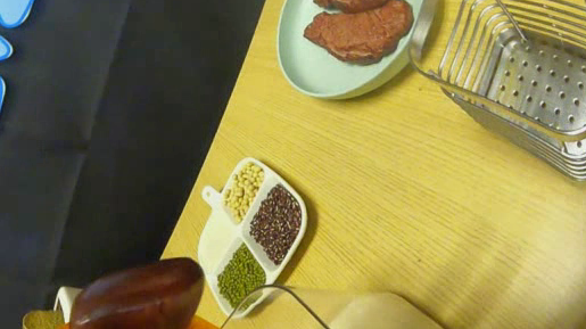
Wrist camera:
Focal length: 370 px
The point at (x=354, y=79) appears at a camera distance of 33.1 centimeters.
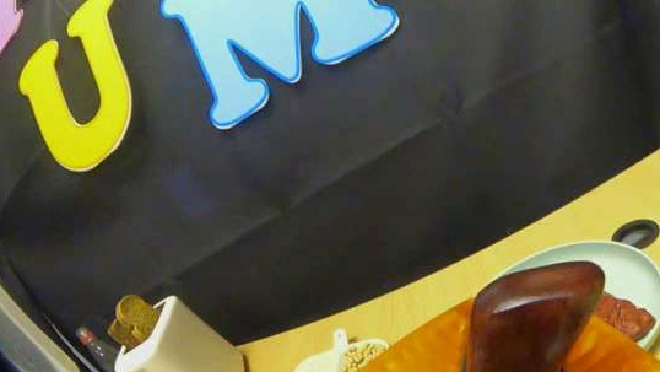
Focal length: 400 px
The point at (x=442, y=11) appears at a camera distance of 50.3 centimeters.
